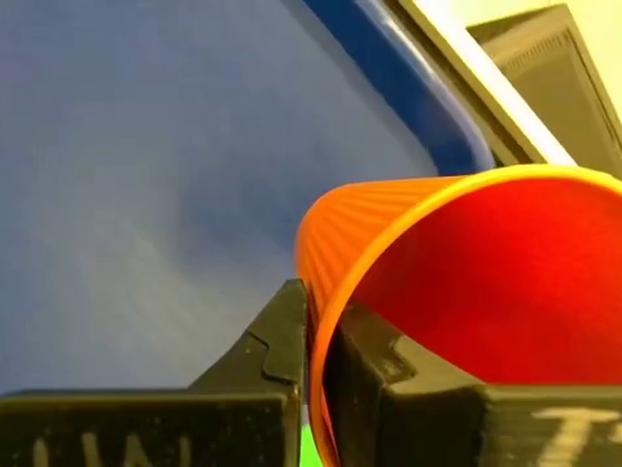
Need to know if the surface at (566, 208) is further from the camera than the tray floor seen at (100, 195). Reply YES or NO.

NO

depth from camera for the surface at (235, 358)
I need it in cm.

~6.6 centimetres

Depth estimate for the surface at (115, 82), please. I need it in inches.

~8.1 inches

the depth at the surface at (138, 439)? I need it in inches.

~1.3 inches

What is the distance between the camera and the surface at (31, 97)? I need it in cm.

~20.2 centimetres

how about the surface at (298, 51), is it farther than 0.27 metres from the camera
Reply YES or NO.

NO

